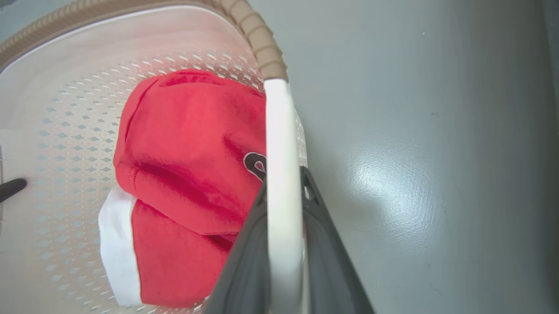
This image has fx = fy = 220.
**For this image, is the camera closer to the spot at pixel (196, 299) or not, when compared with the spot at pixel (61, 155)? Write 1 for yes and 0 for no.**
1

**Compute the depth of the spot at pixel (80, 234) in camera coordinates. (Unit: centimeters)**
21.9

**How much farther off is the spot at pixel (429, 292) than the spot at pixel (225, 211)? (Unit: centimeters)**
3.2

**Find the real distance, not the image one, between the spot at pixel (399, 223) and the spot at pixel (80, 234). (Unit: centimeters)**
32.9

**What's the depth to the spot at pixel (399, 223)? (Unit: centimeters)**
20.4

